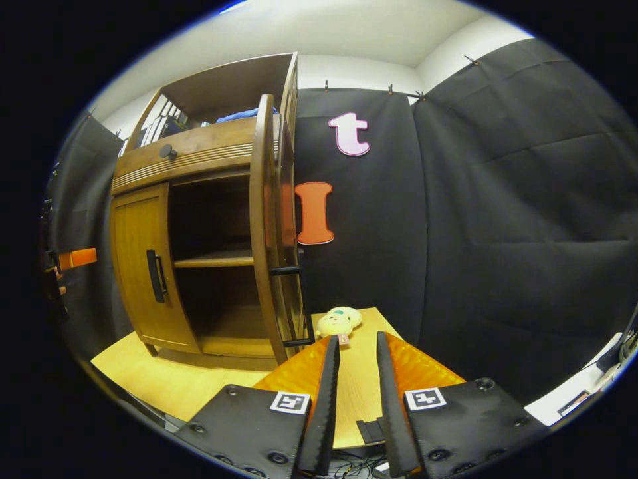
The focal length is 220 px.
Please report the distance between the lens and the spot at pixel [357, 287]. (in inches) 40.0 inches.
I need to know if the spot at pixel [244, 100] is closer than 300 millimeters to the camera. No.
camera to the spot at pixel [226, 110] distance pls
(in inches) 31.5 inches.
